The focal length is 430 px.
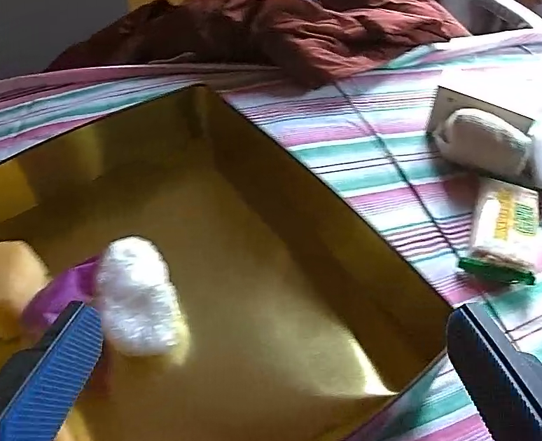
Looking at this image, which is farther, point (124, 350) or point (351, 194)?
point (351, 194)

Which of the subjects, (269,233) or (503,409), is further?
(269,233)

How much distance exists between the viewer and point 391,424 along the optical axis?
8.04 inches

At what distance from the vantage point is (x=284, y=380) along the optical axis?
231mm

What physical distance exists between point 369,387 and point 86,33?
0.956m

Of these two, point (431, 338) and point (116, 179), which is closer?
point (431, 338)

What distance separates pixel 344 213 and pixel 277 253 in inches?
2.51

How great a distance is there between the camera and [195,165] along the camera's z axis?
35.4 cm

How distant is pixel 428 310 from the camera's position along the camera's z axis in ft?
0.680

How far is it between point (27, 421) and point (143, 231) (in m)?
0.242

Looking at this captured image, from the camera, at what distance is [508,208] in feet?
0.944

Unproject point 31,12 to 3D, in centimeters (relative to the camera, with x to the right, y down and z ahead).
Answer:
(-56.1, -46.7, 80.0)

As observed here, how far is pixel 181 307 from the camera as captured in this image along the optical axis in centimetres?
26.3

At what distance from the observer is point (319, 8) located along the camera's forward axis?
1.445 ft

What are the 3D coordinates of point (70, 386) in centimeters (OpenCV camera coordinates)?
(-4.8, 4.1, 9.1)

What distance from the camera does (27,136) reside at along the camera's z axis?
1.299 ft

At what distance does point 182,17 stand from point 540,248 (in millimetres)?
444

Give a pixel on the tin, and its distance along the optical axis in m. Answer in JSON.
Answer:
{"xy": [275, 250], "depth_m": 0.293}
